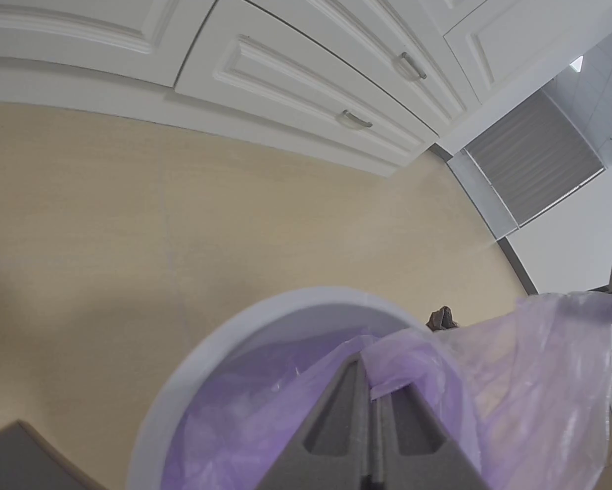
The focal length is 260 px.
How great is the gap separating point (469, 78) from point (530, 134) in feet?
20.84

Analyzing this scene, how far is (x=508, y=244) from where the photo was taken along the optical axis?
1.78m

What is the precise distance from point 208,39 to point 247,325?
1.358 feet

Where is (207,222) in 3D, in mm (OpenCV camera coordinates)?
(-157, -34, 408)

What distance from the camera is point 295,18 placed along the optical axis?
1.043 feet

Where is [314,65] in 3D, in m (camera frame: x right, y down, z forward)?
(0.000, -0.328, 0.413)

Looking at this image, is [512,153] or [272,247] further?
[512,153]

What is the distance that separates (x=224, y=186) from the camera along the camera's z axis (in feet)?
1.52

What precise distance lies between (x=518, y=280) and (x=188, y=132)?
236.3 cm

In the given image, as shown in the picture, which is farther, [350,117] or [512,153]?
[512,153]

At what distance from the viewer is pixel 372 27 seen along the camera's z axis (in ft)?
1.17

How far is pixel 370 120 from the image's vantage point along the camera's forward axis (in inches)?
23.64

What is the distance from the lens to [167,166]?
411mm

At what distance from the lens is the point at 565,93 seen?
9.583 ft

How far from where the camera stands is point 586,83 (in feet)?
7.03

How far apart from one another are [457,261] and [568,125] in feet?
19.96

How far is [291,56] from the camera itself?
384 millimetres

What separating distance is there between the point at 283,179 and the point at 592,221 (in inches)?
92.07

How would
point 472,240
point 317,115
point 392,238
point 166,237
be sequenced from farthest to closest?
point 472,240, point 392,238, point 317,115, point 166,237

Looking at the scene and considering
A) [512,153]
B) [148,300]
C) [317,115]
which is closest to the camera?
[148,300]

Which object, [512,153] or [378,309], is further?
[512,153]

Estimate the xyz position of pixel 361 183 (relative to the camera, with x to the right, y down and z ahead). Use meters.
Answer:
(0.172, -0.195, 0.791)

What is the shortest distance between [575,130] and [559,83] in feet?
3.69
